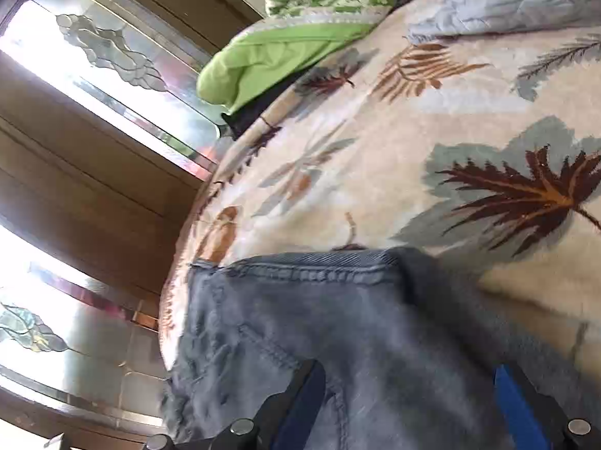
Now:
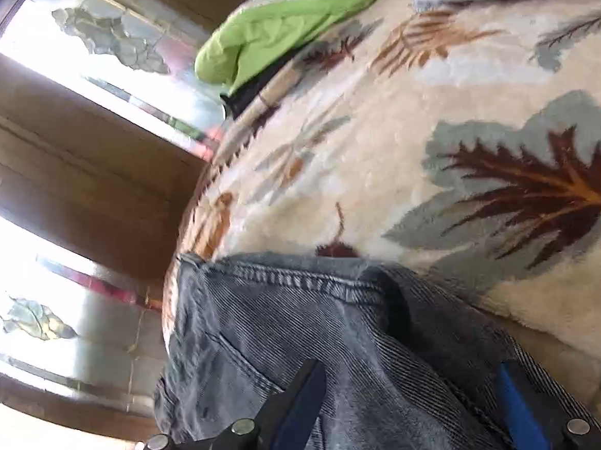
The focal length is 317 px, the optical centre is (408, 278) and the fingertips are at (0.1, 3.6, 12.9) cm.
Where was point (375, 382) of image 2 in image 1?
[393, 353]
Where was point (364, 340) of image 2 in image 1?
[384, 317]
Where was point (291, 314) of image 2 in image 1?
[313, 304]
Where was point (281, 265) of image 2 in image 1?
[302, 263]
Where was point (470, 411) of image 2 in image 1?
[476, 363]
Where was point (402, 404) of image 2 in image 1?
[420, 367]
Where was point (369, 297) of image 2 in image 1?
[390, 276]
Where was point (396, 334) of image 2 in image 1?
[414, 307]
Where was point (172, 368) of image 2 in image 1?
[183, 367]
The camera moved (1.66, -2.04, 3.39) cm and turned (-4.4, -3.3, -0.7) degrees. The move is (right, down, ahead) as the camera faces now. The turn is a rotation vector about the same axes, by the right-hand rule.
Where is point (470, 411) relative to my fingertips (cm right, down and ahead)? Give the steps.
Same point in image 1: (476, 363)
Lens distortion: too large to triangulate
Depth by eye: about 10.9 cm
Right of the camera: about 2.3 cm
Down from the camera: about 5.0 cm
Offset = (right, down, depth) - fingertips = (2.3, 5.0, 10.9) - (0.1, 3.6, 12.9) = (2.2, 1.4, -2.0) cm
If I closed now, would that point be between the fingertips? maybe
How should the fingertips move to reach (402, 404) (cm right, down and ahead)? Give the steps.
Same point in image 1: (420, 367)
Lens distortion: too large to triangulate
Depth by eye: about 11.9 cm
Right of the camera: about -0.2 cm
Down from the camera: about 5.0 cm
Offset = (right, down, depth) - fingertips = (-0.2, 5.0, 11.9) - (0.1, 3.6, 12.9) = (-0.3, 1.4, -1.0) cm
If I closed now, would that point be between the fingertips? maybe
